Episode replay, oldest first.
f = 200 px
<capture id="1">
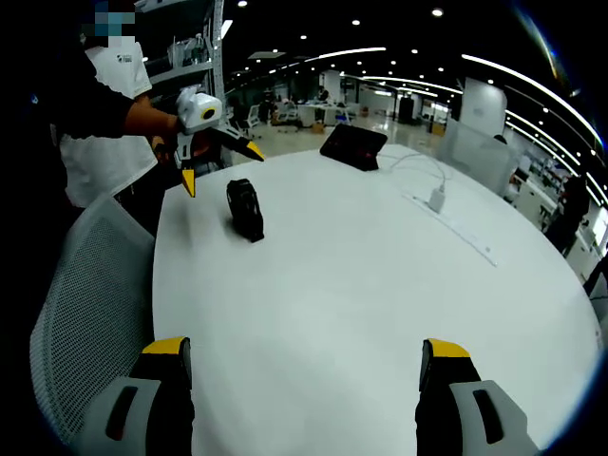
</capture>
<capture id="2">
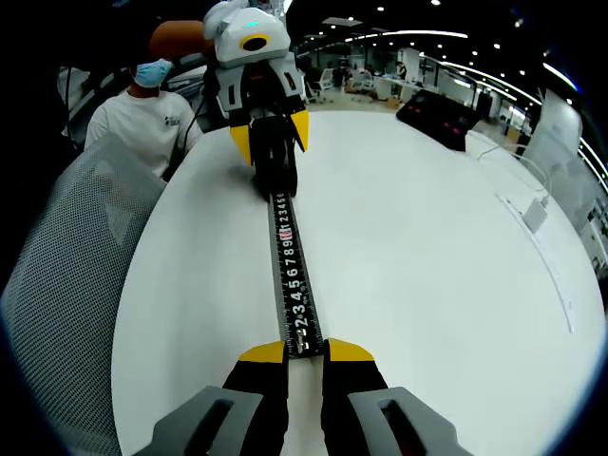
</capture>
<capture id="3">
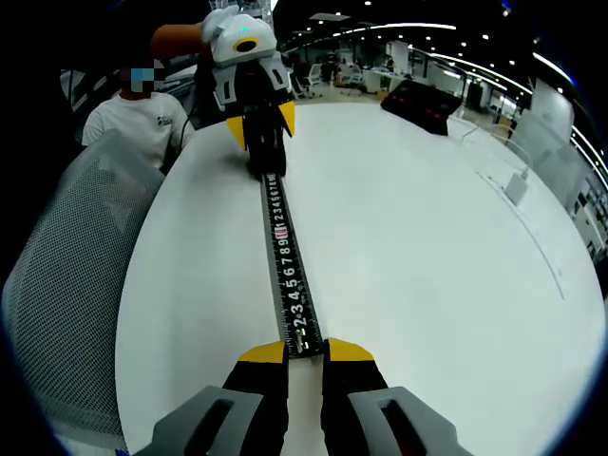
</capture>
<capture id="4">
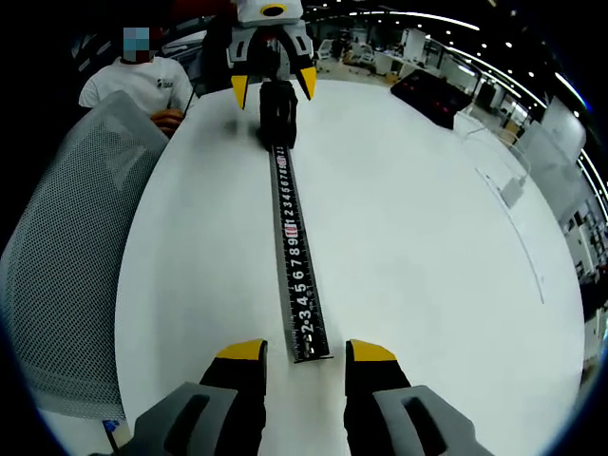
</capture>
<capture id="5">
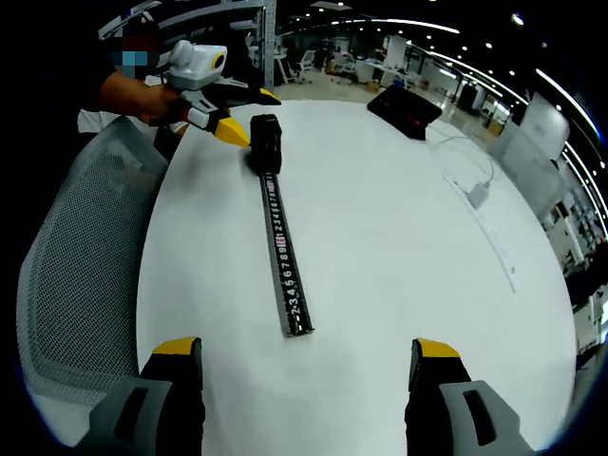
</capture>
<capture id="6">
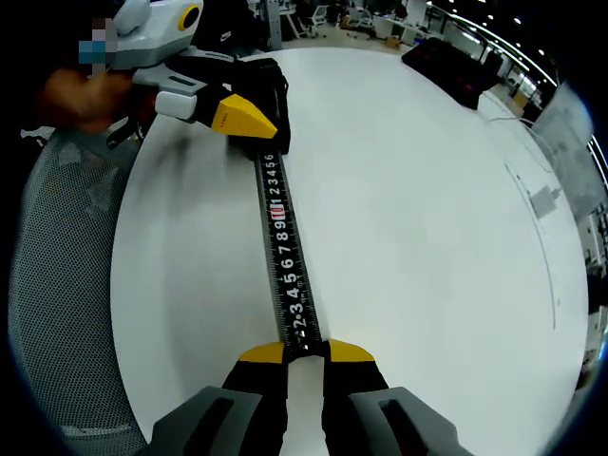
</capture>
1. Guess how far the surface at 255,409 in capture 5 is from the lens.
The distance from the camera to the surface at 255,409 in capture 5 is 13.4 centimeters.
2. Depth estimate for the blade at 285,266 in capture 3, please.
The blade at 285,266 in capture 3 lies at roughly 15.7 centimeters from the camera.
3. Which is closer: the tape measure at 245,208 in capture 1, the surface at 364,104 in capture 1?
When the tape measure at 245,208 in capture 1 and the surface at 364,104 in capture 1 are compared by distance to the camera, the closer is the tape measure at 245,208 in capture 1.
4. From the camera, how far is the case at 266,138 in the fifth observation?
The case at 266,138 in the fifth observation is at a depth of 27.0 centimeters.
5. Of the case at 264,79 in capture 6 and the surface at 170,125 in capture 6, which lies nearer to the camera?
The case at 264,79 in capture 6 and the surface at 170,125 in capture 6 differ in depth, and the closer of them is the case at 264,79 in capture 6.
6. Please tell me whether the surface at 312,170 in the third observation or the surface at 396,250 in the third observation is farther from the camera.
Comparing the surface at 396,250 in the third observation and the surface at 312,170 in the third observation, the more distant object is the surface at 312,170 in the third observation.
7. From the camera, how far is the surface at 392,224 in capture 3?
The distance from the camera to the surface at 392,224 in capture 3 is 18.3 centimeters.
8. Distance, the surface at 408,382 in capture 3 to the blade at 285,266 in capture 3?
The surface at 408,382 in capture 3 and the blade at 285,266 in capture 3 sit about 12.8 centimeters from each other.
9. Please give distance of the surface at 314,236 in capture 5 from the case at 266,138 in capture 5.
The segment joining the surface at 314,236 in capture 5 and the case at 266,138 in capture 5 has a length of 16.7 centimeters.
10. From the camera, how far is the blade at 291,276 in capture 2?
By my estimate, the blade at 291,276 in capture 2 is 15.2 centimeters from the camera.
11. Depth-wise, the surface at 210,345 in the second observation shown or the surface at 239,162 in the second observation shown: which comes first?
Of the surface at 210,345 in the second observation shown and the surface at 239,162 in the second observation shown, the shallower in depth is the surface at 210,345 in the second observation shown.
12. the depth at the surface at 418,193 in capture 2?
The depth of the surface at 418,193 in capture 2 is 21.8 centimeters.
